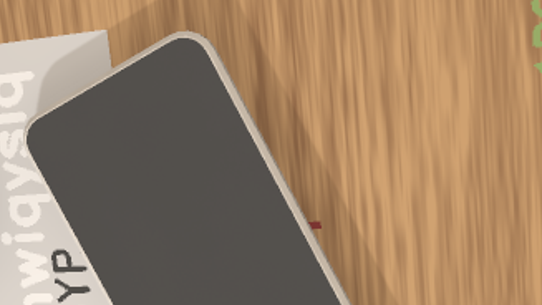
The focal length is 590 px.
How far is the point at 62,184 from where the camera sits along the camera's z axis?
0.588ft

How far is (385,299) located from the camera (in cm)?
18.6

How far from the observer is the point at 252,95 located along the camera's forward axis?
7.08 inches

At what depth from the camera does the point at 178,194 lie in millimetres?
177

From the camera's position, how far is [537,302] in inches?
7.20

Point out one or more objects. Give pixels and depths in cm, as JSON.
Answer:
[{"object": "phone", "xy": [204, 254], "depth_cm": 17.9}]

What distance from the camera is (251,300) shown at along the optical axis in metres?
0.180
